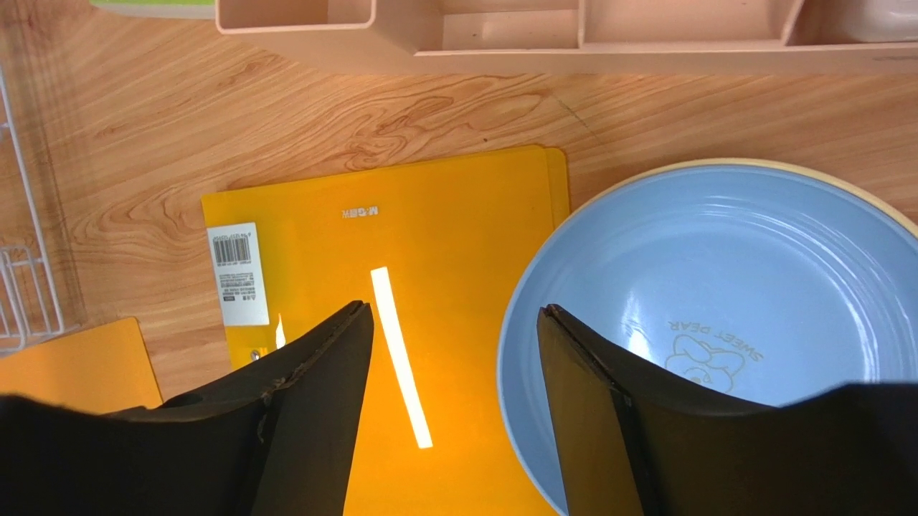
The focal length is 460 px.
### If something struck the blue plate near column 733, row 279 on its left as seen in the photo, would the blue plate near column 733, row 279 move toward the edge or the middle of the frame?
The edge.

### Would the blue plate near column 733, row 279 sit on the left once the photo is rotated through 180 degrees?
Yes.

